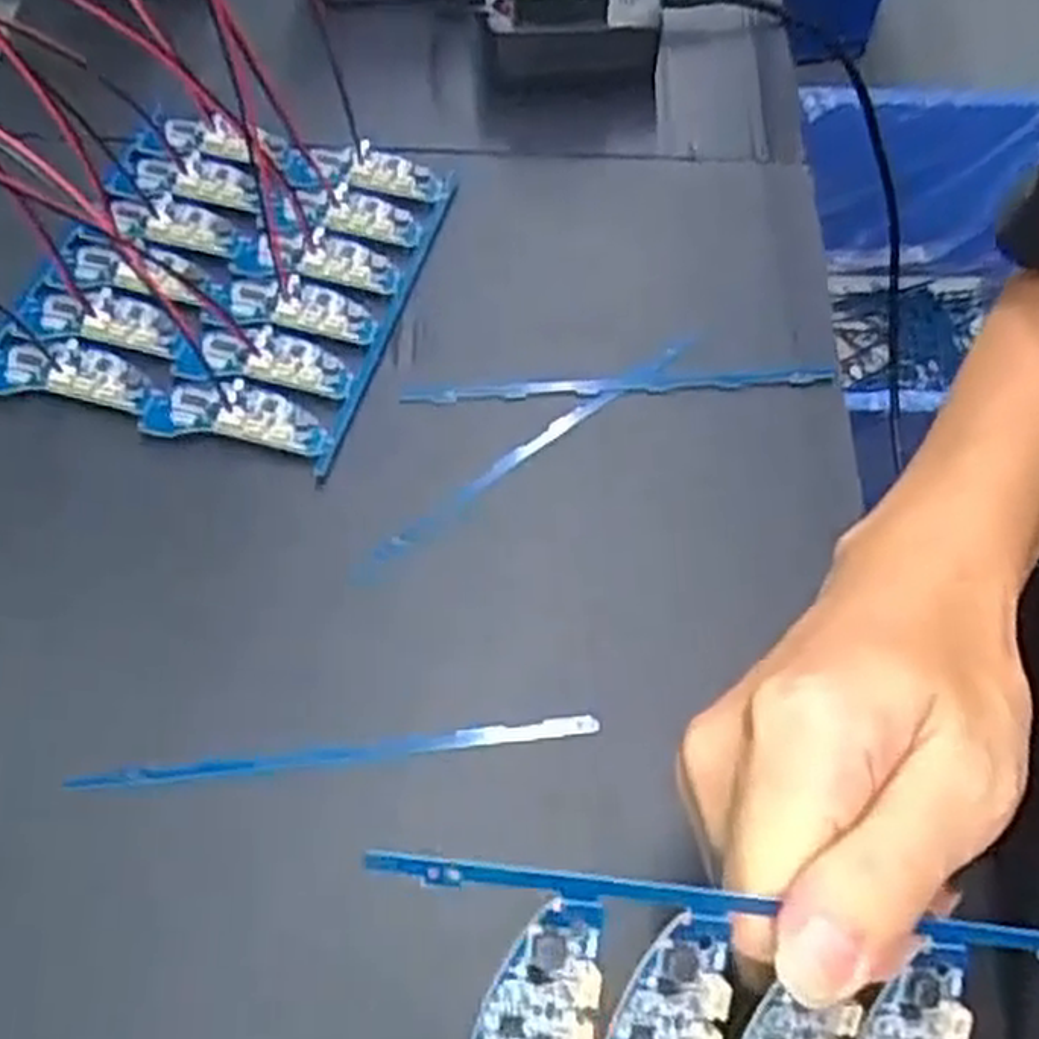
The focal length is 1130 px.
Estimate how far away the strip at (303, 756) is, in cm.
33.7
